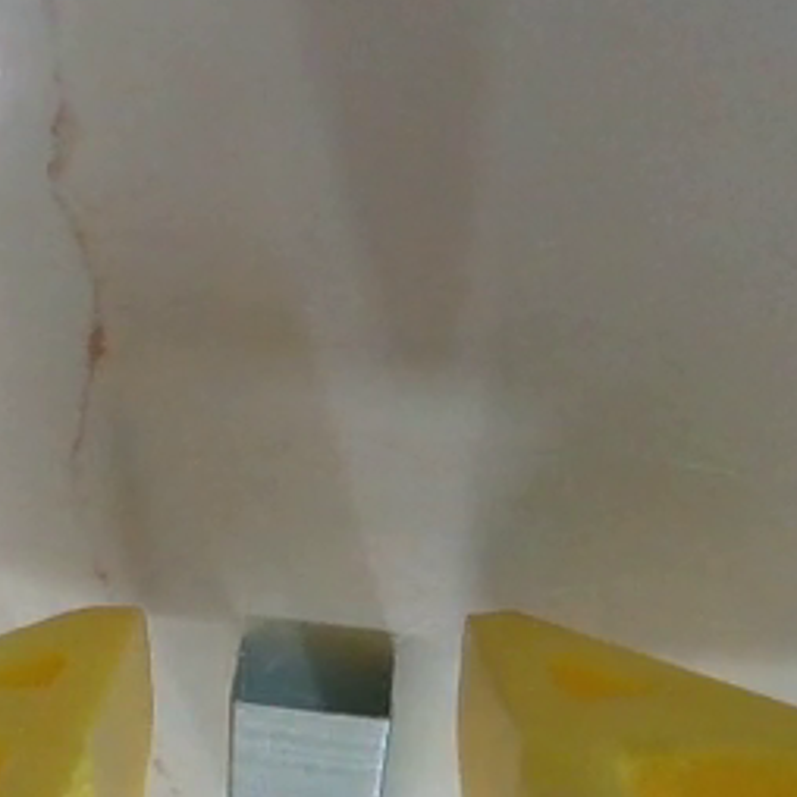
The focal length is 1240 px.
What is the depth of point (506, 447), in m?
0.085
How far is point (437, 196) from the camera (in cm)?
7.4
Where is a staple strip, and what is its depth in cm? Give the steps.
Location: (312, 760)
Opposite edges: (230, 745), (383, 764)
Size in the image = √((383 − 230)² + (764 − 745)²) = 154 px
Real size ≈ 1.3 cm
Depth = focal length × real size ÷ size in the image = 1240 × 1.3 ÷ 154 = 10.5 cm
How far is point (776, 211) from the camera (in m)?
0.072
